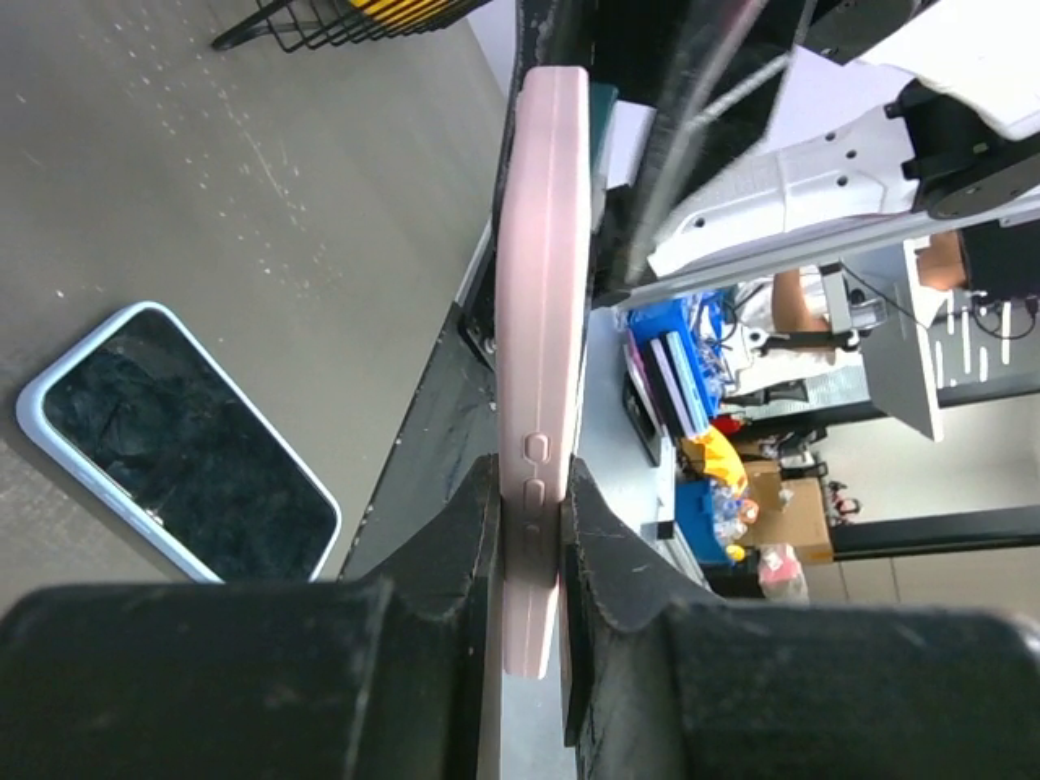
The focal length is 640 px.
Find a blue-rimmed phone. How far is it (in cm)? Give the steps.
Position in the image: (177, 449)
Edge pixels: (126, 522), (255, 408)
Size in pixels = sqrt((255 - 126)^2 + (522 - 408)^2) = 172 px
Physical size: about 7.7 cm
Depth = focal length * physical size / size in pixels = 640 * 7.7 / 172 = 28.7 cm
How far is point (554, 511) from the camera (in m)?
0.112
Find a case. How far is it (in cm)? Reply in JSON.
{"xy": [545, 244], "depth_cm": 8.3}
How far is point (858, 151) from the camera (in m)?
0.441
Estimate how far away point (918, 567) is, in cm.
399.3
